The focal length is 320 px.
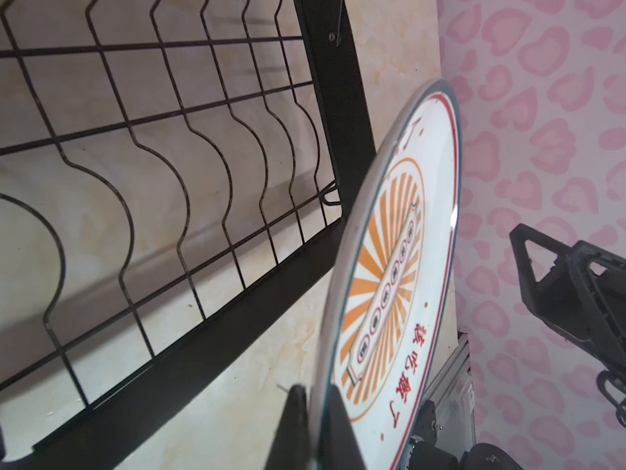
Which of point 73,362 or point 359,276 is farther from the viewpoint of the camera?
point 73,362

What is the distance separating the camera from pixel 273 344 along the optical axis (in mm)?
292

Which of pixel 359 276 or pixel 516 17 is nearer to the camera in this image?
pixel 359 276

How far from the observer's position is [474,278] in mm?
688

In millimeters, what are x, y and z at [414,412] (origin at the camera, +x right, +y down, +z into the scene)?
(65, 106, 212)

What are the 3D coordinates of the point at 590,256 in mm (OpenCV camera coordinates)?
(194, 14, 227)

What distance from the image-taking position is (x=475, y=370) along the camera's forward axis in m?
0.725

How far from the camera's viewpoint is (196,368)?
172 mm

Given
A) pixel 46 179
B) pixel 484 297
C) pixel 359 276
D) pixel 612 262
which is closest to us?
pixel 359 276

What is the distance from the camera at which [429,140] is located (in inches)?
6.09

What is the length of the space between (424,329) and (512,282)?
53.8cm

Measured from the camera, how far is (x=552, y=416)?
648 mm

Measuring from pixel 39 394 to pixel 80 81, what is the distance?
0.491 feet

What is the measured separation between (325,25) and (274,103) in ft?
0.240

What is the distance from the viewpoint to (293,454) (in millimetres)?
70

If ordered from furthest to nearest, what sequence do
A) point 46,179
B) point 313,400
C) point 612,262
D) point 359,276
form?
point 612,262 > point 46,179 > point 359,276 > point 313,400

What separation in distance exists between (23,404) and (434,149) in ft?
0.769

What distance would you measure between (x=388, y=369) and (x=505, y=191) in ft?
1.872

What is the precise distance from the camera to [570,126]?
53.9cm

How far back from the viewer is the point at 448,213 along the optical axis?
21.1 cm

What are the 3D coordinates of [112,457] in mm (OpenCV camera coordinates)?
(-80, 83, 133)

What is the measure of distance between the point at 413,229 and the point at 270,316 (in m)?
0.100

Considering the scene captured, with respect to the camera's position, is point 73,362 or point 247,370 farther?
point 247,370
